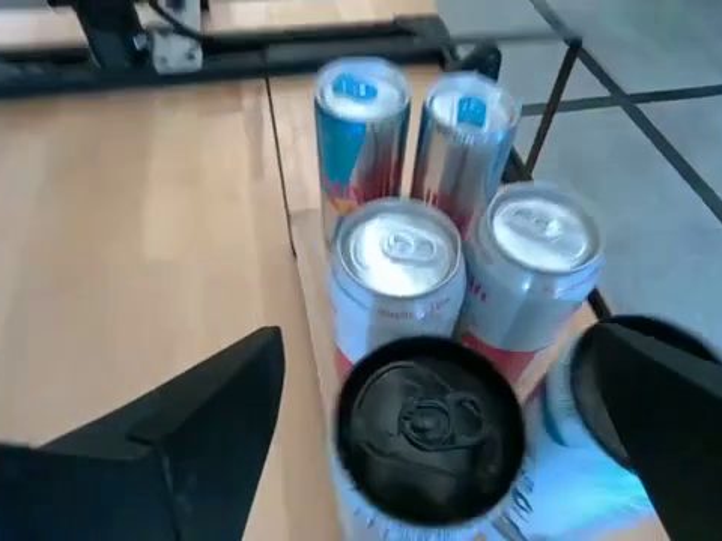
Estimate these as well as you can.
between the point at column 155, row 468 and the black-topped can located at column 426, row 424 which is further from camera The black-topped can located at column 426, row 424 is more distant.
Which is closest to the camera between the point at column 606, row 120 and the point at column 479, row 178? The point at column 479, row 178 sits closer.
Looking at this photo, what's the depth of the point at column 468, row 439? Approximately 5.2 inches.
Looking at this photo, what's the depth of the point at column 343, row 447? The camera is 5.1 inches from the point at column 343, row 447.
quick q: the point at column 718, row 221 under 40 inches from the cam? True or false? False.
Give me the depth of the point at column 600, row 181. About 62.9 inches from the camera.
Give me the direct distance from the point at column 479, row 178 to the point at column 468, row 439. That's roughly 6.6 inches.
